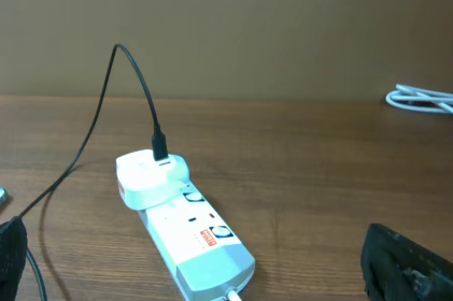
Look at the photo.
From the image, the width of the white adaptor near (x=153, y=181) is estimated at 7 centimeters.
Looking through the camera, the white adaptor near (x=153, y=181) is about 33 centimeters away.
